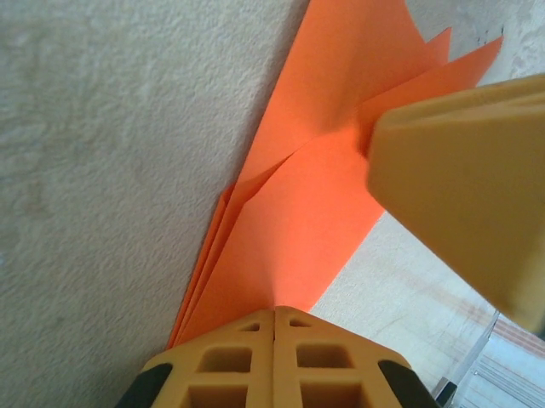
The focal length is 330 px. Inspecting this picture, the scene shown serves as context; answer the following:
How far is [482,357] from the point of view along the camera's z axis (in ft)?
2.010

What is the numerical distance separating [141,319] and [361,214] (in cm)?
7.0

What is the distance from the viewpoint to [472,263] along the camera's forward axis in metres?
0.057

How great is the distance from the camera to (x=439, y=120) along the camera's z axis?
6.1cm

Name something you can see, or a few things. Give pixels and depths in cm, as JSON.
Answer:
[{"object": "orange paper", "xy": [289, 230], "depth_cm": 8.3}]

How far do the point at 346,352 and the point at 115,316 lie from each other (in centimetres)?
4.6

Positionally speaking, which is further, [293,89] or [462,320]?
[462,320]

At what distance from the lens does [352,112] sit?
0.271 feet

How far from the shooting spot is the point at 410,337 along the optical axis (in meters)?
0.210

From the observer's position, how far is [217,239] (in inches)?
2.73

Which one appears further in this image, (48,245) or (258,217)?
(258,217)

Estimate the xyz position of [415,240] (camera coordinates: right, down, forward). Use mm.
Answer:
(69, 18, 155)

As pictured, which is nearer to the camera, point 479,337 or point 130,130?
point 130,130

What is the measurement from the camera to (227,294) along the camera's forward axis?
0.252 ft

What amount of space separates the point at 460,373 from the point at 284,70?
0.565 metres

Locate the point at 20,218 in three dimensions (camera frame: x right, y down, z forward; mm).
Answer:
(-34, 2, 45)

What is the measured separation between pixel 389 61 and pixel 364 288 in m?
0.086

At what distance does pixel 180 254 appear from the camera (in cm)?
6.5
